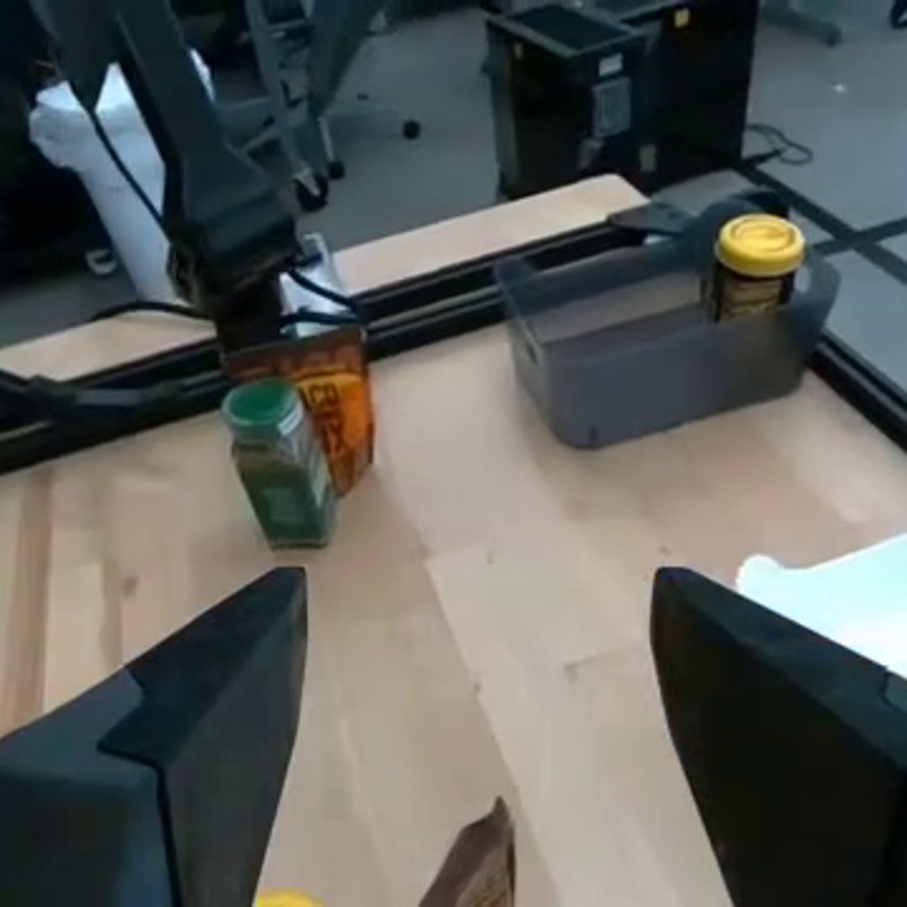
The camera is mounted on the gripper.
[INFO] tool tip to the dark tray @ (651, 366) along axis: 0.392 m
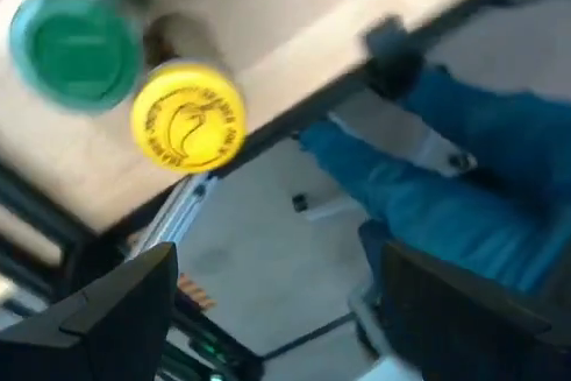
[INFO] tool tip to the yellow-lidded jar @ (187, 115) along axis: 0.059 m
